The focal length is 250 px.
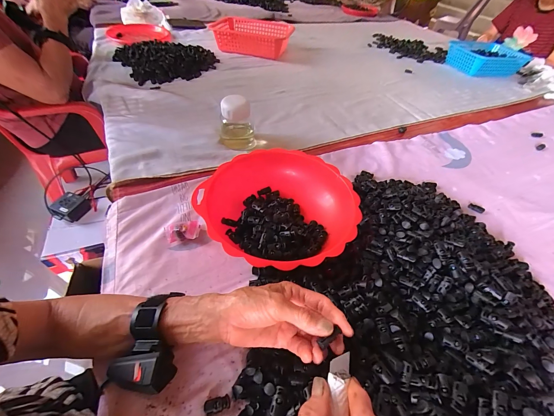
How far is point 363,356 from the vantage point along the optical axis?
0.896 feet

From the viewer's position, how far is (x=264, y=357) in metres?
0.311

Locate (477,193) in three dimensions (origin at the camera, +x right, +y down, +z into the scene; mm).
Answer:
(430, -31, 539)

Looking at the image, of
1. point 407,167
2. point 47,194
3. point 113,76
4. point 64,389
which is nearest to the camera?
point 64,389

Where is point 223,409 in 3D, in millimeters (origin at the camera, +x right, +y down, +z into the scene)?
(-59, 221, 276)

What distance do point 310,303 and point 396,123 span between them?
0.636 metres

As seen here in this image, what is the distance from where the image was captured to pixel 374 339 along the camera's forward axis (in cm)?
28.6

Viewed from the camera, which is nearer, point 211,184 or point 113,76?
point 211,184

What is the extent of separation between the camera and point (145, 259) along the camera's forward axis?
39.1 cm

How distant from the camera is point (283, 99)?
0.763 meters

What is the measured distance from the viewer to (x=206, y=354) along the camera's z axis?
314 mm

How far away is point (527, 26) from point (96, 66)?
1.899m

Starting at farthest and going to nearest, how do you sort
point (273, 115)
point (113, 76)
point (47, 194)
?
point (47, 194)
point (113, 76)
point (273, 115)

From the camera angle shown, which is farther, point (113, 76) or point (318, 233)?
point (113, 76)

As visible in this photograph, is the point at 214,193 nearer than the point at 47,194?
Yes

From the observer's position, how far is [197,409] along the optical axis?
27.7 centimetres

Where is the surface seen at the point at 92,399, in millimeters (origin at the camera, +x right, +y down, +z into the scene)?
(-278, 289, 380)

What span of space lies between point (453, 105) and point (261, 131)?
2.482ft

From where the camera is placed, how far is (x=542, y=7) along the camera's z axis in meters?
1.157

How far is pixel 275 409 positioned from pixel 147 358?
143mm

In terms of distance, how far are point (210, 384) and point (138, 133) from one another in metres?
0.551

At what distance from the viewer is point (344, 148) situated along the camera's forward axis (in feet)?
2.011

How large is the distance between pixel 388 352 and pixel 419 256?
157mm
